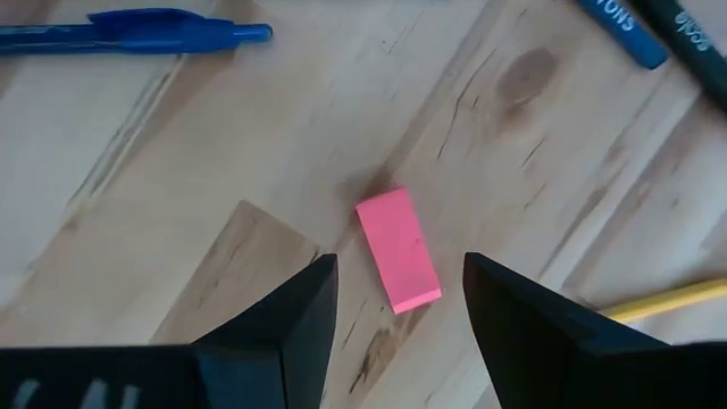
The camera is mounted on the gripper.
For an observer opposite the camera and looking at it, does the blue pen at 144,30 appear to the right of the pink eraser at 387,215?
yes
Which direction would be a mistaken instruction for sliding from the pink eraser at 387,215 over to the blue pen at 144,30 in this image, left or right?
right
To crop the pink eraser at 387,215 out of the photo while keeping the blue pen at 144,30, which edge should you trim from: top or bottom?
bottom
